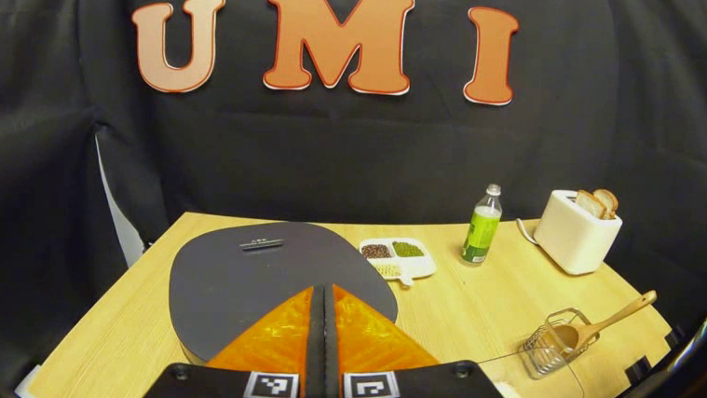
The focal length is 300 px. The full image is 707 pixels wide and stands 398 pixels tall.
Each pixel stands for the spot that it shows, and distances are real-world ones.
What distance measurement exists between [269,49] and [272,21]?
0.276 ft

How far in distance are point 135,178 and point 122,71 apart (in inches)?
16.77

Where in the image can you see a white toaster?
(577, 235)

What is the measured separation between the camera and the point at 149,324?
394mm

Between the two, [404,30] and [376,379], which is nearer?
[376,379]

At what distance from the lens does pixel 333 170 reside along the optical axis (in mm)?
788

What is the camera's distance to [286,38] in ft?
1.99

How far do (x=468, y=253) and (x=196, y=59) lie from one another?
875mm

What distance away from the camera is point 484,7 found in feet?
1.98

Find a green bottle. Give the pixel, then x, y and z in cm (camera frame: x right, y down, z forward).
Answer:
(482, 226), at (28.2, 7.3, 60.5)

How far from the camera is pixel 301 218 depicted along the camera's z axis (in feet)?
2.80

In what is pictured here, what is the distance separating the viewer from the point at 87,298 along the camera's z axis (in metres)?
0.68

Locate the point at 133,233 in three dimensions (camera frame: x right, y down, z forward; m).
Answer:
(-0.842, 0.188, 0.928)

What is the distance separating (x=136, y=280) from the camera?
49.6 centimetres

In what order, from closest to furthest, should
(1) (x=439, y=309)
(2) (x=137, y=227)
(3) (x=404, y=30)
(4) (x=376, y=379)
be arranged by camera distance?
(4) (x=376, y=379)
(1) (x=439, y=309)
(3) (x=404, y=30)
(2) (x=137, y=227)

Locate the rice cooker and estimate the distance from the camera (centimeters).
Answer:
(251, 277), 28.1 centimeters

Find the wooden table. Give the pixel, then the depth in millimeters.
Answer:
(131, 342), 341 millimeters

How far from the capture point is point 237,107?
69.2cm

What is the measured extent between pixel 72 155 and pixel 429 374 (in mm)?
1036

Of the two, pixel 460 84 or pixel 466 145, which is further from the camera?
pixel 466 145

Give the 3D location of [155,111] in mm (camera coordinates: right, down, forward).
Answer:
(-585, -279, 701)
